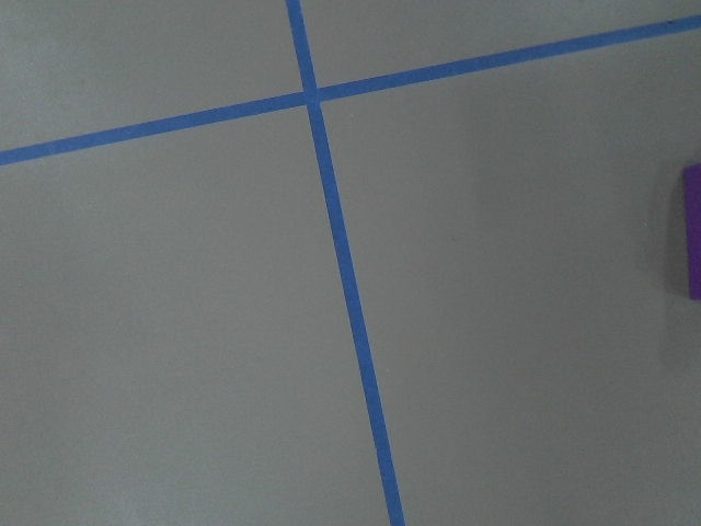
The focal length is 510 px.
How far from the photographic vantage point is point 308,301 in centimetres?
35.8

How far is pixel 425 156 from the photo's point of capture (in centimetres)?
36.2

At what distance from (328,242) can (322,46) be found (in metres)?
0.14

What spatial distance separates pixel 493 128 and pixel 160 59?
0.795 ft

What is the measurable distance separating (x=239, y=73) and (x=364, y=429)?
0.27 m

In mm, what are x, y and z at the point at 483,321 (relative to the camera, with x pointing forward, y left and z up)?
(359, -93, -39)

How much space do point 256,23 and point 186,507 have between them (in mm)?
345

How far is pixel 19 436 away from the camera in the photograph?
354mm

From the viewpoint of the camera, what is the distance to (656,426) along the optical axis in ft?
1.18

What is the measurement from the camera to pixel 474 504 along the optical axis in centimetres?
35.6

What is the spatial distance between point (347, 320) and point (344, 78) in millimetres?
172

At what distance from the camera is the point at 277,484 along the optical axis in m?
0.35

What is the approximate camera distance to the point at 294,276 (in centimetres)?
35.9

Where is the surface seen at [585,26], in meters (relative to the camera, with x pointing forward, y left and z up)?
(0.367, -0.169, 0.173)

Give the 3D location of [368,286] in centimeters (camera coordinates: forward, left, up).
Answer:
(35.9, -1.2, -1.4)

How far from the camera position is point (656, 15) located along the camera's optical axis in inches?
14.50

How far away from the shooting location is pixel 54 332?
0.36m

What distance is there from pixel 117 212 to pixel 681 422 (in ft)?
1.40
